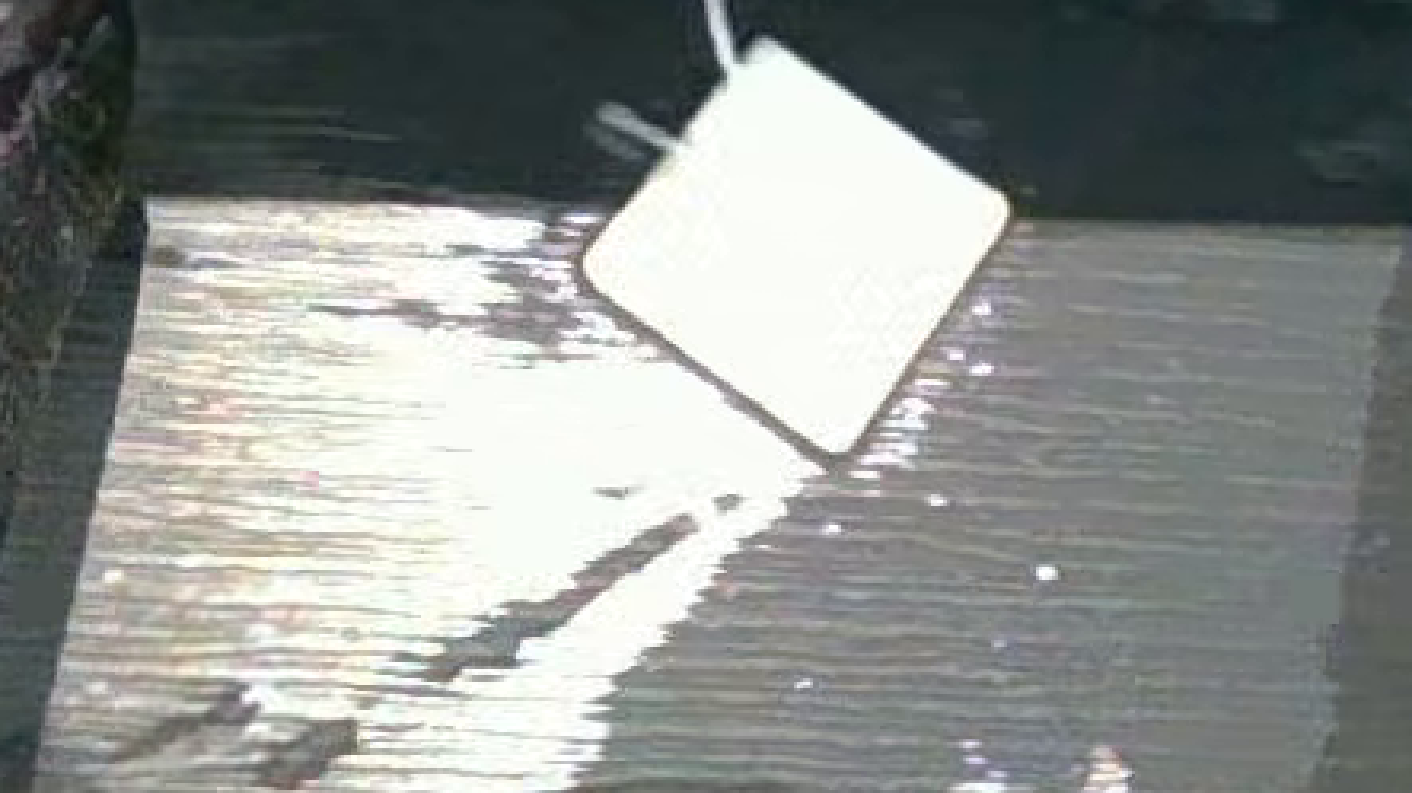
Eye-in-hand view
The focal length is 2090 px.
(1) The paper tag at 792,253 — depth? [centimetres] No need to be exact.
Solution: About 14cm.
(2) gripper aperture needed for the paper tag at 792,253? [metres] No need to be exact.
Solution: About 0.02m.
